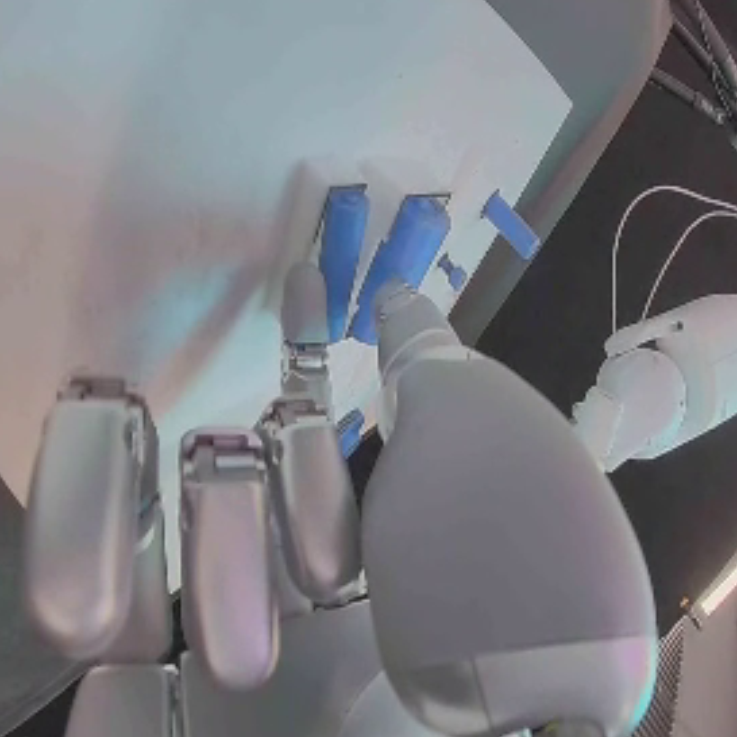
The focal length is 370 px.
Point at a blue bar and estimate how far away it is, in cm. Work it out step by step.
Pixel: (419, 230)
Edge pixels: (374, 256), (419, 280)
Apparent span = sqrt((419 - 374)^2 + (280 - 256)^2) = 51 px
Real span ≈ 2.0 cm
Distance = focal length * real span / apparent span = 370 * 2.0 / 51 = 14.5 cm
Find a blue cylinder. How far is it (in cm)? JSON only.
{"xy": [500, 214], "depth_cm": 22.1}
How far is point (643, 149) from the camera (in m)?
0.504
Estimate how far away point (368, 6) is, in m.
0.079
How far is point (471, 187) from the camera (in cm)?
20.8
